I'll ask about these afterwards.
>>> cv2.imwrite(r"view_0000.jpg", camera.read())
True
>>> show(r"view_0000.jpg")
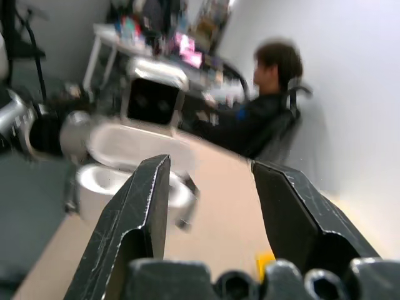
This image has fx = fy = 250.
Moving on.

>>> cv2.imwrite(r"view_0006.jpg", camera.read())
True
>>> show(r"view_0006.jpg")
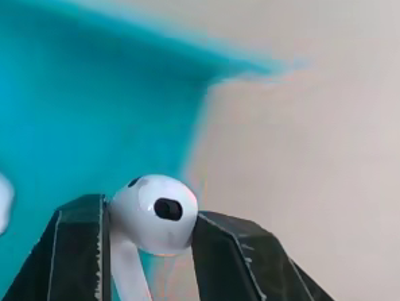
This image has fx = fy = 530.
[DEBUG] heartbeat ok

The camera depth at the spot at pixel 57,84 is 112mm.
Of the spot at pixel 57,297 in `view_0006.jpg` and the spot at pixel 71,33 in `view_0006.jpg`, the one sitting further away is the spot at pixel 71,33 in `view_0006.jpg`.
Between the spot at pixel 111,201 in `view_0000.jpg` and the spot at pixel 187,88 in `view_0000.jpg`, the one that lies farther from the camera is the spot at pixel 187,88 in `view_0000.jpg`.
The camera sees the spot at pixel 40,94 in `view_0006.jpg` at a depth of 111mm.
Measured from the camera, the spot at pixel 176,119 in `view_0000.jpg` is 198mm away.
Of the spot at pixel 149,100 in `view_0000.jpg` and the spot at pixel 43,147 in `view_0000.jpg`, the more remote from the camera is the spot at pixel 43,147 in `view_0000.jpg`.
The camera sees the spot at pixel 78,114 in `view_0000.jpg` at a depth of 275mm.
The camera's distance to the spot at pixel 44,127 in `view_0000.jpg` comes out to 284mm.
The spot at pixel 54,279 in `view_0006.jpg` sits 68mm from the camera.
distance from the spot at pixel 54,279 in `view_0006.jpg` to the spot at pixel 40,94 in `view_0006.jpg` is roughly 54mm
